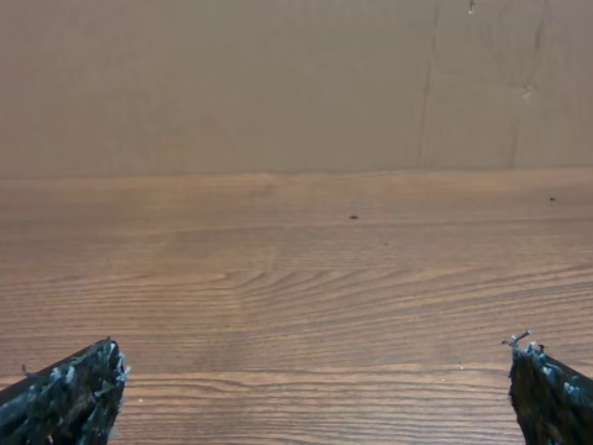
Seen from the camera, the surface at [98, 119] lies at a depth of 60.1 centimetres.
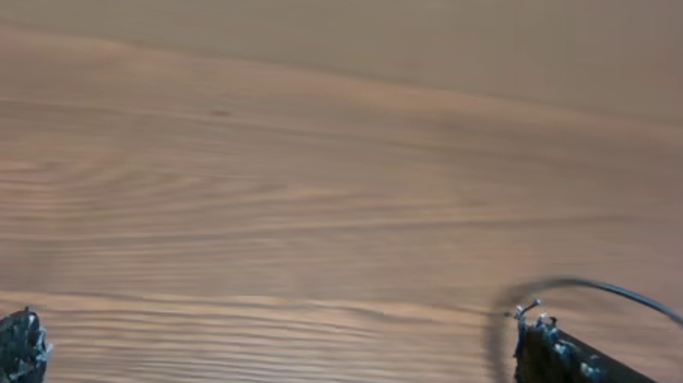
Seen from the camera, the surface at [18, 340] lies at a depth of 8.0 centimetres.
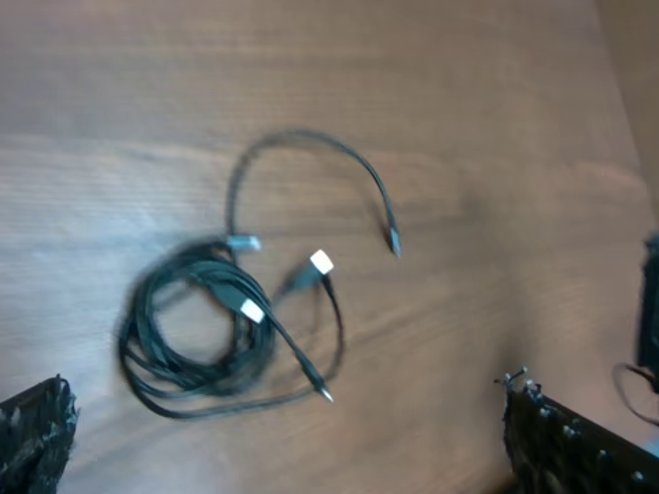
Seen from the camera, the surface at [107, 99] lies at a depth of 32.2 centimetres.
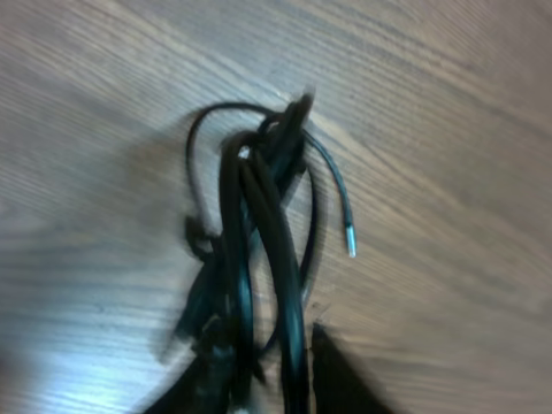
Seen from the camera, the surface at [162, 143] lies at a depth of 28.1 centimetres.
